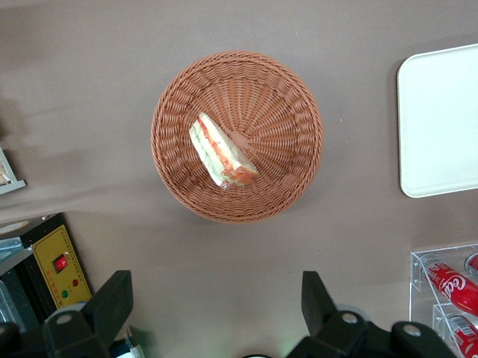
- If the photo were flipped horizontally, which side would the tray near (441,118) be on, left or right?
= left
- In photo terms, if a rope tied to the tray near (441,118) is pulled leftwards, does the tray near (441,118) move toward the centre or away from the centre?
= toward the centre
